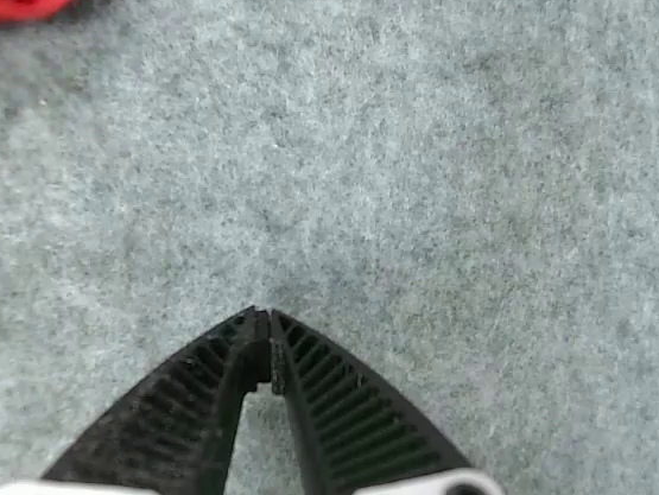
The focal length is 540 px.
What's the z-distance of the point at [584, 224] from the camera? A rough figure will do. 6 inches
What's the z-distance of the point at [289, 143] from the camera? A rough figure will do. 5 inches
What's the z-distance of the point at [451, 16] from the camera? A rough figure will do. 6 inches
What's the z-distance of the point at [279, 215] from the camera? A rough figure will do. 5 inches
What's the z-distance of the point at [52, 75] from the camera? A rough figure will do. 5 inches
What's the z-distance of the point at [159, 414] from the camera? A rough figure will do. 4 inches
